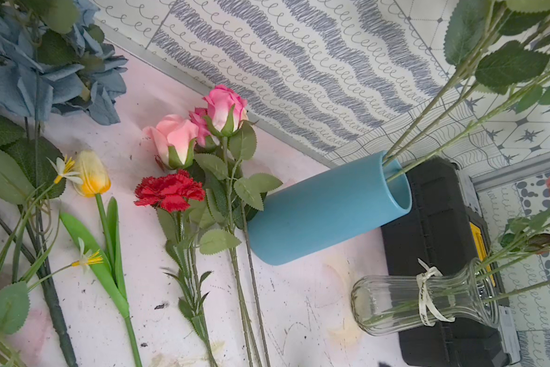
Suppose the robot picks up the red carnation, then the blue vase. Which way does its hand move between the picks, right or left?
right
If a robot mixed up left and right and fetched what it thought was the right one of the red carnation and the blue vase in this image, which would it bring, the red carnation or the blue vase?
the red carnation
